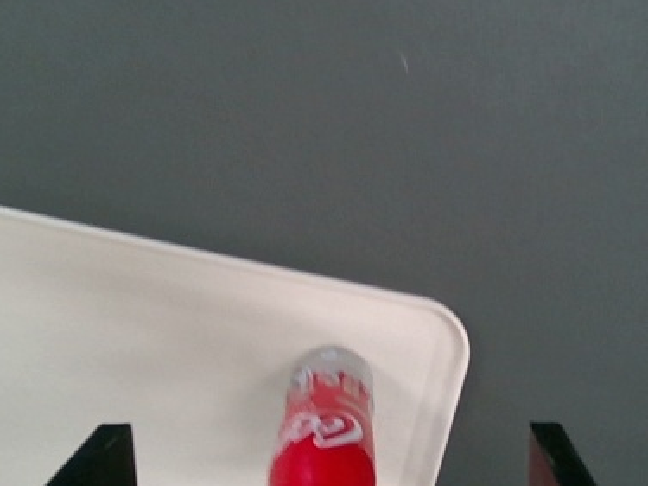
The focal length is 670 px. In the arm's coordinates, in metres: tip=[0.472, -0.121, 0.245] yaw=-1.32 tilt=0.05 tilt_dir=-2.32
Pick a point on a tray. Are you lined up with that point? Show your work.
Tray: pixel (30, 362)
Going straight down, the gripper lands at: (340, 224)
Error right in the image ≈ -0.195 m
Error up in the image ≈ -0.082 m
Image right, in the arm's axes = (cos(yaw), sin(yaw)) = (cos(-1.32), sin(-1.32)) = (0.248, -0.969)
Image up, in the arm's axes = (-sin(yaw), cos(yaw)) = (0.969, 0.248)
Move = error right × image right + error up × image up = -0.195 × (0.248, -0.969) + (-0.082) × (0.969, 0.248) = (-0.128, 0.169) m
New position = tip + move = (0.472, -0.121) + (-0.128, 0.169) = (0.344, 0.048) m
Length of the move = √((-0.128)² + 0.169²) = 0.212 m
Lined up (within 0.02 m)? 0.212 ≥ 0.02, so no
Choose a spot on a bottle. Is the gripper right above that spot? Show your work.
Bottle: pixel (320, 474)
Going straight down, the gripper lands at: (340, 224)
Error right in the image ≈ -0.008 m
Error up in the image ≈ -0.080 m
Image right, in the arm's axes = (cos(yaw), sin(yaw)) = (cos(-1.32), sin(-1.32)) = (0.248, -0.969)
Image up, in the arm's axes = (-sin(yaw), cos(yaw)) = (0.969, 0.248)
Move = error right × image right + error up × image up = -0.008 × (0.248, -0.969) + (-0.080) × (0.969, 0.248) = (-0.080, -0.012) m
New position = tip + move = (0.472, -0.121) + (-0.080, -0.012) = (0.392, -0.133) m
Length of the move = √((-0.080)² + (-0.012)²) = 0.081 m
Lined up (within 0.02 m)? 0.081 ≥ 0.02, so no
